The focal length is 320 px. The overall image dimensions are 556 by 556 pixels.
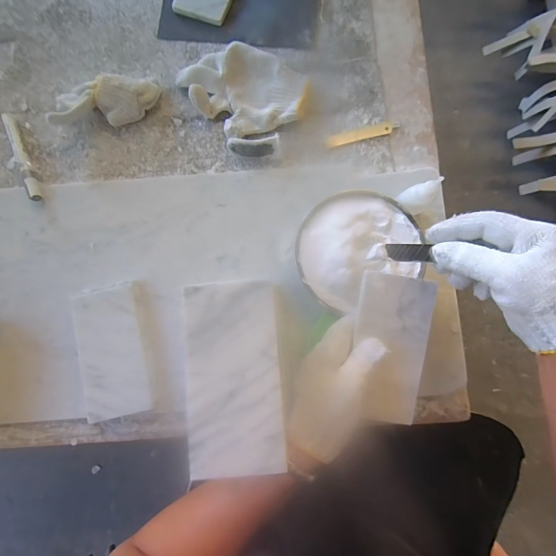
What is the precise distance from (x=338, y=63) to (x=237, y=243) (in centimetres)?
29.6

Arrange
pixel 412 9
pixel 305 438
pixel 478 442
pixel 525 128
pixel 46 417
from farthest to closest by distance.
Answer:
pixel 525 128 > pixel 478 442 > pixel 412 9 > pixel 46 417 > pixel 305 438

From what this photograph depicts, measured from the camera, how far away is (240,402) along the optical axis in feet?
0.82

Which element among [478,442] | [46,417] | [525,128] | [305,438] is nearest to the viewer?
[305,438]

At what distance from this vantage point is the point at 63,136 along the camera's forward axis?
1.450 ft

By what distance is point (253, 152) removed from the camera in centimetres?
42.1

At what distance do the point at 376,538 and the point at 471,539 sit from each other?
0.16m

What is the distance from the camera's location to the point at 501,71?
1249mm

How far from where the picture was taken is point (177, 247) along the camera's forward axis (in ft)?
1.35

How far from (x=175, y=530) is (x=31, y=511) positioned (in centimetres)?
115.5

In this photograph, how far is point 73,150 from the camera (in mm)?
441

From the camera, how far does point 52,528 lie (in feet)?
3.44

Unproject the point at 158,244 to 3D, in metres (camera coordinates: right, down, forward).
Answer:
(-0.156, -0.043, 0.411)

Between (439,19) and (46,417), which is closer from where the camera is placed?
(46,417)

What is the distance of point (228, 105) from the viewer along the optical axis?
1.427 ft

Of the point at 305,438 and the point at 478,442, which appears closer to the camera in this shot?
the point at 305,438

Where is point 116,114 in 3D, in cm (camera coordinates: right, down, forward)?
(-21.7, -22.0, 42.5)

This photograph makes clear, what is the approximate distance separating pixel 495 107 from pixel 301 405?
1.53 meters

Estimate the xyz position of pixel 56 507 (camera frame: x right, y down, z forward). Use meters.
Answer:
(-0.738, 0.762, 1.051)

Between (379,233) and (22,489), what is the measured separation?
54.15 inches

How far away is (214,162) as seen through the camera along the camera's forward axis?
17.23 inches

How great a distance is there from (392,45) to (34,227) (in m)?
0.56
